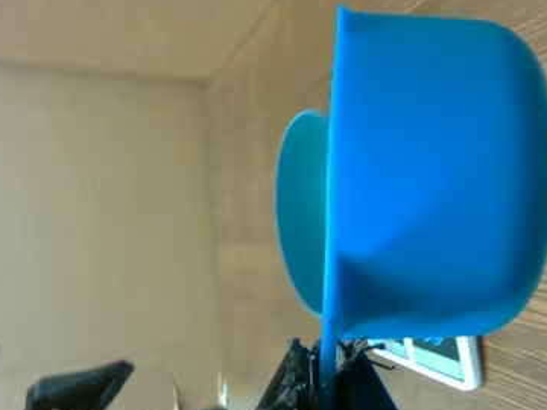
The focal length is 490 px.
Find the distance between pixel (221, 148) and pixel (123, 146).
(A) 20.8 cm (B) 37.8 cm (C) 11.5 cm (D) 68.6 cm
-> (A) 20.8 cm
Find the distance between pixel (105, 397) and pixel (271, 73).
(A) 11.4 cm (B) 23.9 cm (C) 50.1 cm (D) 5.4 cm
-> (C) 50.1 cm
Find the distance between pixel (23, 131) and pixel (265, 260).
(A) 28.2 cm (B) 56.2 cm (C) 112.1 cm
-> (B) 56.2 cm
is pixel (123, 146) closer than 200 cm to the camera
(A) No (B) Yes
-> (B) Yes
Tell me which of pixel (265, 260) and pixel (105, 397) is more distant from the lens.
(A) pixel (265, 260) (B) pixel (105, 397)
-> (A) pixel (265, 260)
